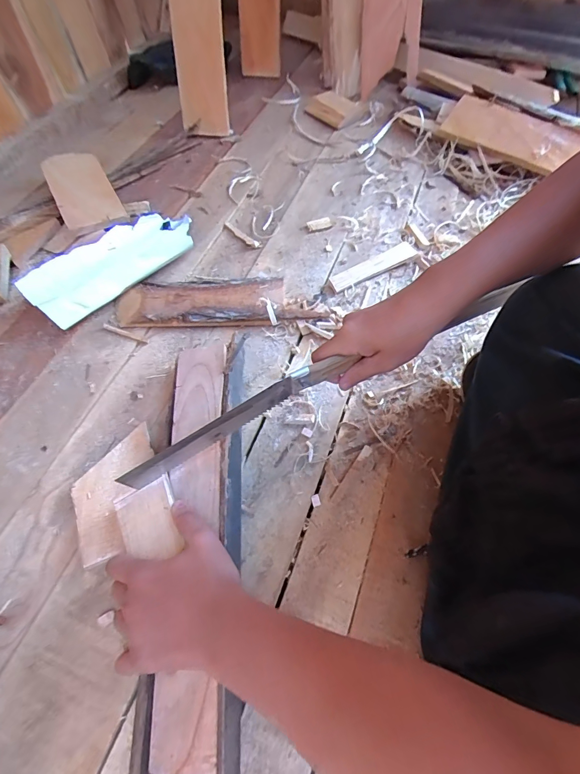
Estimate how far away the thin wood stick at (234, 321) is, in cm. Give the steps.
Edge pixels: (117, 323), (326, 316)
Actual size ≈ 30.1 cm
Apparent size = √((326 − 117)² + (323 − 316)²) = 209 px
Focal length ≈ 380 px
Depth = focal length × actual size / apparent size = 380 × 30.1 / 209 = 54.7 cm
